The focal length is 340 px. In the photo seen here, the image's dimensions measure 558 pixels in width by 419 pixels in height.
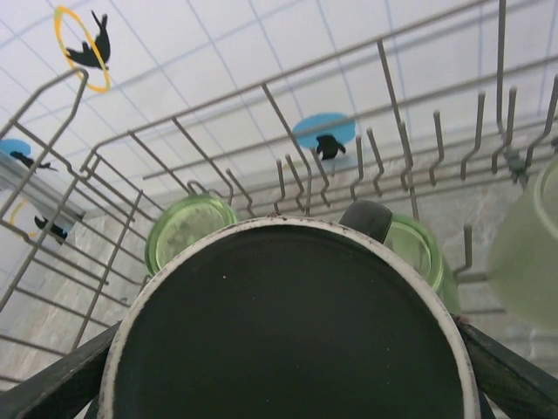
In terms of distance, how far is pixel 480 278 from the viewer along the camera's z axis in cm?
28.7

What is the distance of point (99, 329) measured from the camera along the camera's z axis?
0.459 m

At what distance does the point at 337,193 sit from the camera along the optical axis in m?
0.419

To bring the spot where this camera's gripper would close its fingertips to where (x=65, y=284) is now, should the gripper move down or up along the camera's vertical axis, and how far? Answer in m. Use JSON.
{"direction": "down", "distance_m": 0.088}

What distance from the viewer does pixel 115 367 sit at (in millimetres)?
75

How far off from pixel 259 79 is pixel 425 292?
1.261 ft

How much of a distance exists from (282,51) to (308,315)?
357mm

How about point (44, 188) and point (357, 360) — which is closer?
point (357, 360)

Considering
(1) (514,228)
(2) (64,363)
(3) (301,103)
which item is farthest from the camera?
(3) (301,103)

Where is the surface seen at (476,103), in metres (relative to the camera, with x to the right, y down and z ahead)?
(0.218, -0.120, 0.380)

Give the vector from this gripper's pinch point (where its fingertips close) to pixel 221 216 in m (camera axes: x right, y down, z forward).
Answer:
(-0.039, -0.031, 0.110)

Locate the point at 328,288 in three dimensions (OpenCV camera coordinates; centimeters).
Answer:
(1.1, 1.9, 8.2)

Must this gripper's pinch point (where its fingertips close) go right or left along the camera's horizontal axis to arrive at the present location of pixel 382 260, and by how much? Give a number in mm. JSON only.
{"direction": "right", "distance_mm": 21}

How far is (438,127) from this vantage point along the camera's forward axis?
36.7cm

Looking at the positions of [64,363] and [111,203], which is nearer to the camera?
[64,363]

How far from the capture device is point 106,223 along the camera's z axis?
2.046 feet

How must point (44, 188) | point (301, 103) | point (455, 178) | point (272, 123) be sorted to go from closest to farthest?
point (455, 178)
point (301, 103)
point (272, 123)
point (44, 188)

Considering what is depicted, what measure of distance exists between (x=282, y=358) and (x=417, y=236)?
0.142m

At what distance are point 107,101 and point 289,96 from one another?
0.258 m

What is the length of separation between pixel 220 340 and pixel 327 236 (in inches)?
1.42

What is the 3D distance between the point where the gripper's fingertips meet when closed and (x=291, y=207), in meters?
0.344

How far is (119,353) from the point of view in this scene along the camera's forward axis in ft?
0.251

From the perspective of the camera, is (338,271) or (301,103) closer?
(338,271)

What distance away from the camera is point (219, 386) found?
8.0 cm

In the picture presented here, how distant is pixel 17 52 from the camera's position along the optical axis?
0.431 metres

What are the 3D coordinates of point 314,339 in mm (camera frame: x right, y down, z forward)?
(8, 31, 81)

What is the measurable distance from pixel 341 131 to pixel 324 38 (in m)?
0.126
